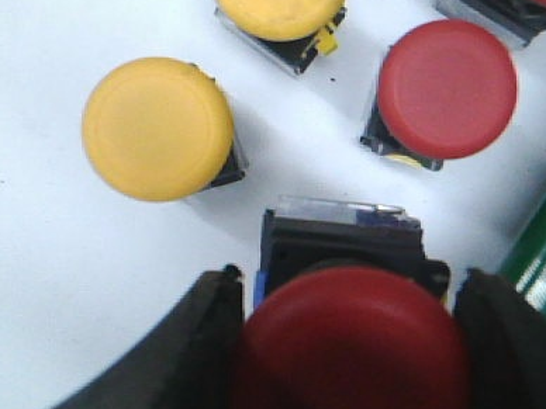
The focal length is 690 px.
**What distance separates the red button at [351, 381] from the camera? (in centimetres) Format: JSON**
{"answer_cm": 10.6}

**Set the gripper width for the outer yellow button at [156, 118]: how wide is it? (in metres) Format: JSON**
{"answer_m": 0.038}

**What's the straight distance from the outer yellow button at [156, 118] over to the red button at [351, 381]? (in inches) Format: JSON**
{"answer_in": 3.9}

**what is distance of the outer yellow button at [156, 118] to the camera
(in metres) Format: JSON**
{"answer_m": 0.179}

